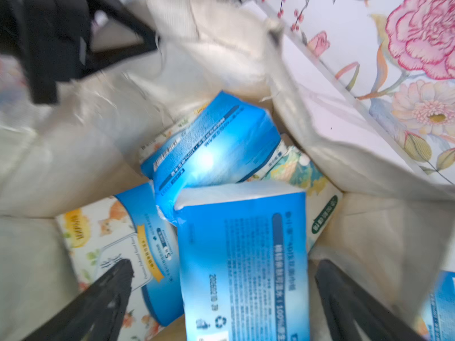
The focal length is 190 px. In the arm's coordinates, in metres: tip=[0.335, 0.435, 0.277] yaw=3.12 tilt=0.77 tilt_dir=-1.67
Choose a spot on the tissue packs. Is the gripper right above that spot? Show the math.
Tissue packs: at (240, 250)
Going straight down, the gripper lands at: (221, 261)
Gap right in the picture ≈ 0.013 m
Gap up in the picture ≈ 0.006 m
Picture right, in the arm's axes = (cos(yaw), sin(yaw)) = (cos(3.12), sin(3.12)) = (-1.000, 0.022)
Picture up, in the arm's axes = (-sin(yaw), cos(yaw)) = (-0.022, -1.000)
Move = gap right × picture right + gap up × picture up = 0.013 × (-1.000, 0.022) + 0.006 × (-0.022, -1.000) = (-0.013, -0.006) m
Target = tip + move = (0.335, 0.435) + (-0.013, -0.006) = (0.322, 0.429) m
Distance to move = √((-0.013)² + (-0.006)²) = 0.014 m
Lined up (within 0.02 m)? 0.014 < 0.02, so yes
